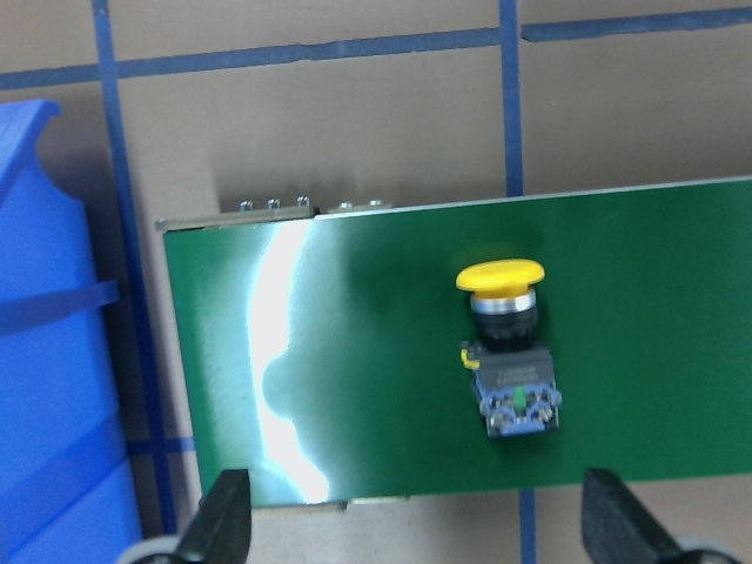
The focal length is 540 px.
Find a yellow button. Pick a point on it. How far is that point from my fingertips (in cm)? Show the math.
Where the fingertips would meet: at (421, 479), depth ≈ 16.0 cm
Yellow button: at (497, 279), depth ≈ 25.9 cm
Forward = object depth - fingertip depth = 25.9 - 16.0 = 9.9 cm
Right of the fingertips ≈ 4.4 cm
Down from the fingertips ≈ -6.0 cm
Straight-line distance = √(forward² + right² + down²) = √(9.9² + 4.4² + (-6.0)²) = 12.4 cm
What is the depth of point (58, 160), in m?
0.336
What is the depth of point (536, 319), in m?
0.268
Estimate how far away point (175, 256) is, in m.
0.271
